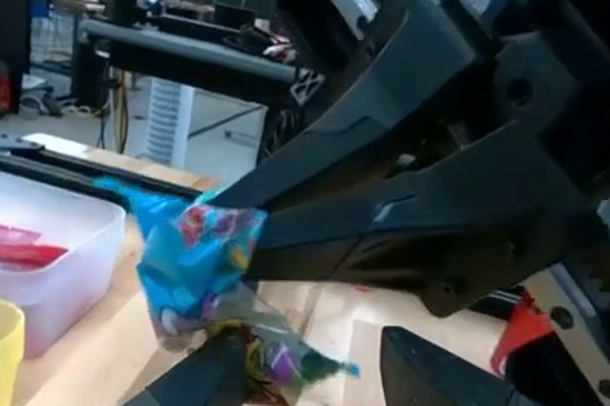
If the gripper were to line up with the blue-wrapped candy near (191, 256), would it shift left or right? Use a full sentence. The lateral correction needed for the blue-wrapped candy near (191, 256) is to the left.
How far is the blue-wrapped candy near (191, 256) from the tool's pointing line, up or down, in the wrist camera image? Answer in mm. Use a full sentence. In the tool frame, the up-or-down offset from the tool line to the blue-wrapped candy near (191, 256) is 22 mm up.
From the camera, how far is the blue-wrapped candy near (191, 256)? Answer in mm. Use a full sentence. The distance from the camera to the blue-wrapped candy near (191, 256) is 101 mm.
